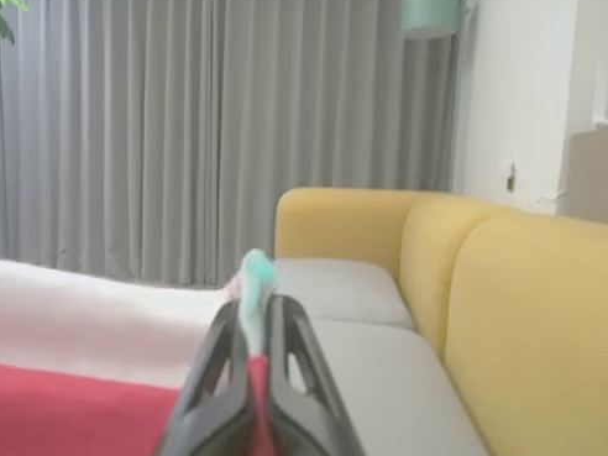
In this picture, how far from the camera is pixel (x=398, y=125)?
[A] 376 centimetres
[B] 202 centimetres
Answer: A
Quick one: depth of pixel (x=126, y=3)?
[A] 194 centimetres
[B] 382 centimetres
[C] 98 centimetres
Answer: B
How much further from the camera does pixel (x=267, y=101) appear to be than pixel (x=498, y=22)?
[A] 159 centimetres
[B] 104 centimetres
Answer: B
Give the depth of pixel (x=225, y=157) relative to the camera.
[A] 384 centimetres
[B] 218 centimetres
[C] 124 centimetres
[D] 677 centimetres
Answer: A
Let me know whether pixel (x=218, y=1) is farther from the camera than 200 centimetres.
[A] Yes
[B] No
Answer: A
